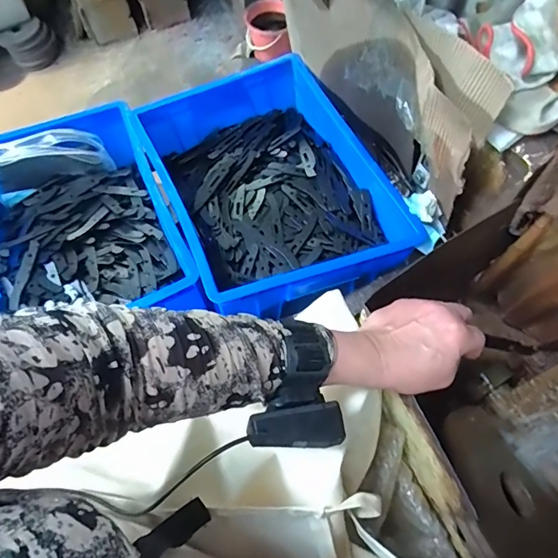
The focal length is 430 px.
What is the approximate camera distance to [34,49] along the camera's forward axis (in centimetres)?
189.5

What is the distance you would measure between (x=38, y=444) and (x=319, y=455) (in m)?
0.234

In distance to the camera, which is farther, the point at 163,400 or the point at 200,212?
the point at 200,212

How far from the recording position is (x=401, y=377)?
0.362 meters

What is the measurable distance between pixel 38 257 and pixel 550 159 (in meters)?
0.685

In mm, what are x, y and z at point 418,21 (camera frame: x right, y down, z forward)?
(151, -278, 468)

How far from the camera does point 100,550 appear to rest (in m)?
0.193

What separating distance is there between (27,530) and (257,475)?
0.231 meters

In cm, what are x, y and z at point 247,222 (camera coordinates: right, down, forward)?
(-5.0, -8.9, 67.9)

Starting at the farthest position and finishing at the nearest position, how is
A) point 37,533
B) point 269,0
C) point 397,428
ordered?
point 269,0, point 397,428, point 37,533

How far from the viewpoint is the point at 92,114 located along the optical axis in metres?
0.726

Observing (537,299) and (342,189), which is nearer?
(537,299)

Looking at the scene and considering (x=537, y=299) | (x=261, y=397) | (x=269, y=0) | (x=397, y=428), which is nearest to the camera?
(x=261, y=397)

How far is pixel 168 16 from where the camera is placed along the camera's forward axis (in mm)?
2025

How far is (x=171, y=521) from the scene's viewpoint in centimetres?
35.0

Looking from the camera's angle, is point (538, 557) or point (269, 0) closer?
point (538, 557)

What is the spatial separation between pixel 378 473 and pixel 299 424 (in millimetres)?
182

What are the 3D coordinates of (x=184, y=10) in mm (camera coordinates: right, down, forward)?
(-446, -1274, 2048)

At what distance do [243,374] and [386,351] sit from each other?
0.416 ft

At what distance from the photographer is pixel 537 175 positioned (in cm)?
47.8

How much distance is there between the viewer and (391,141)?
0.661 m

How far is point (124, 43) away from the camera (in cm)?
201.8

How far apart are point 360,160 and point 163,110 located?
33.9cm
